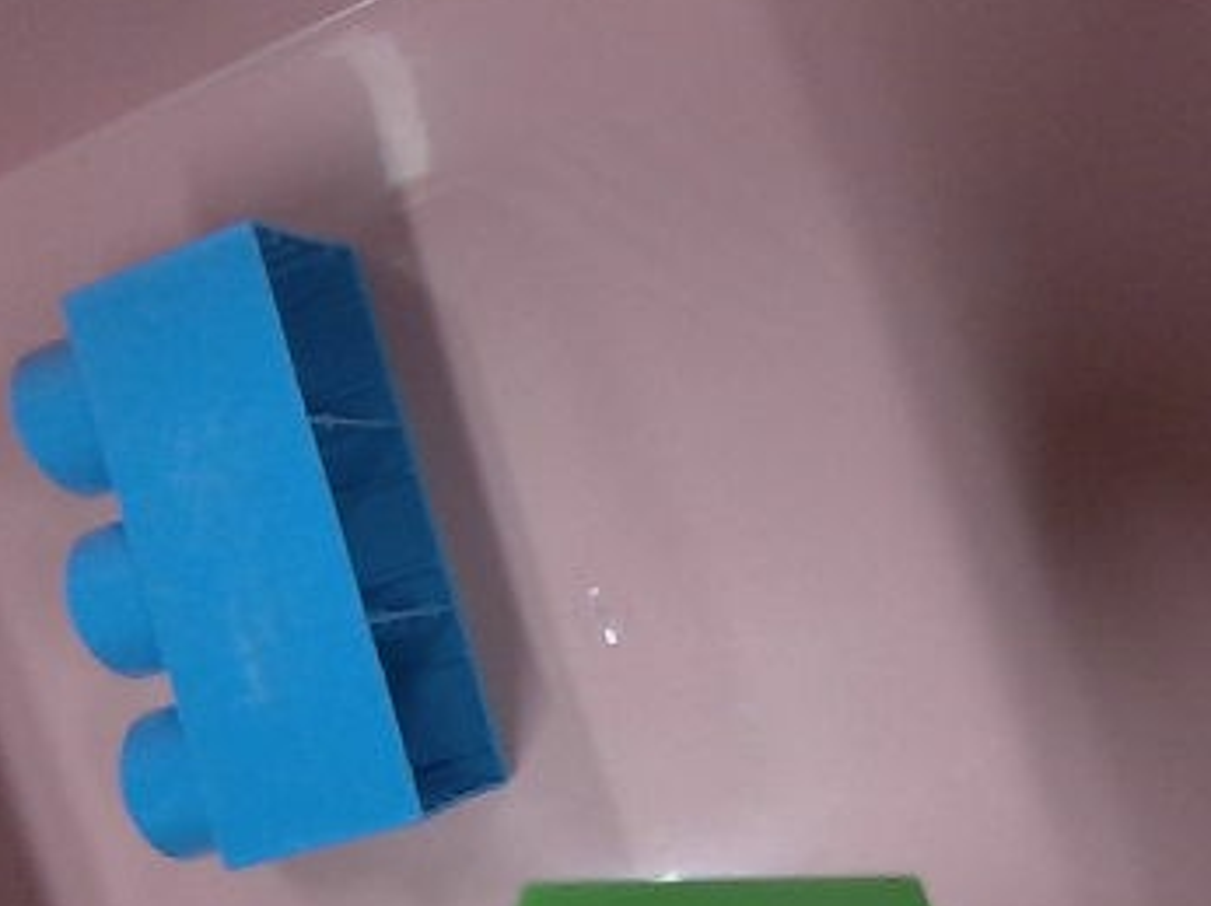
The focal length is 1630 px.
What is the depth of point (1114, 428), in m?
0.244
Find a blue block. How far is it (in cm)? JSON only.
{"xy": [271, 575], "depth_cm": 25.0}
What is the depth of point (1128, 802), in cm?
25.0
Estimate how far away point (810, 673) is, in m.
0.262
